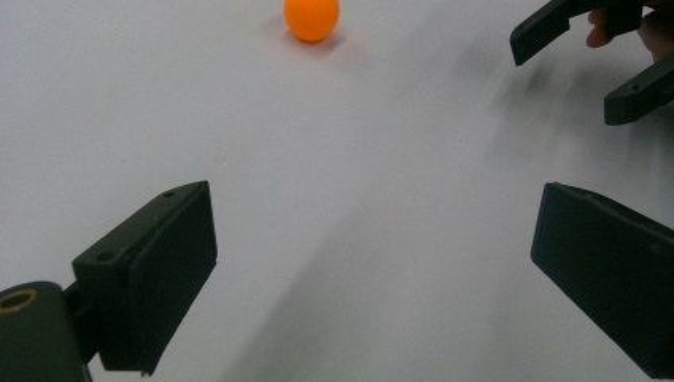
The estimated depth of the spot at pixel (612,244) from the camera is 7.5 cm.
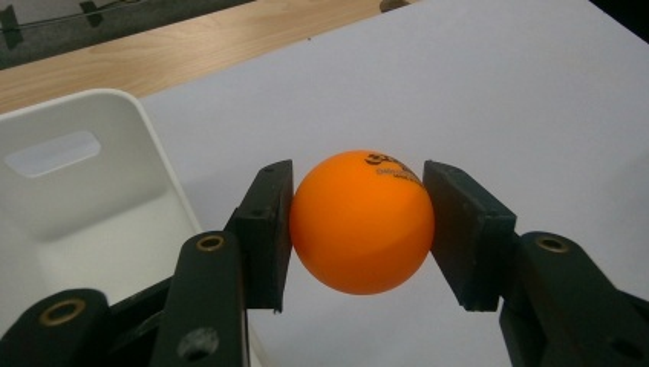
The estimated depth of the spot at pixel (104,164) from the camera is 19.9 cm.
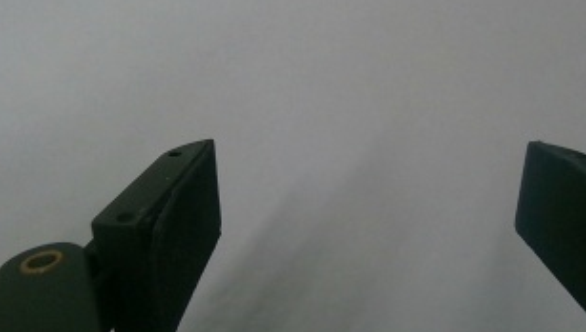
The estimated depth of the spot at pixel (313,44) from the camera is 17.4 cm.
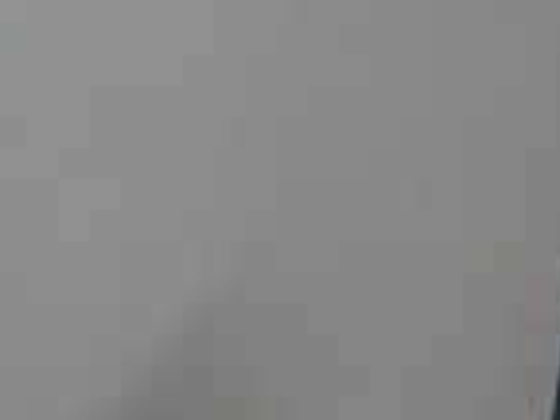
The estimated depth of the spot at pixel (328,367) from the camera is 17.0 cm.
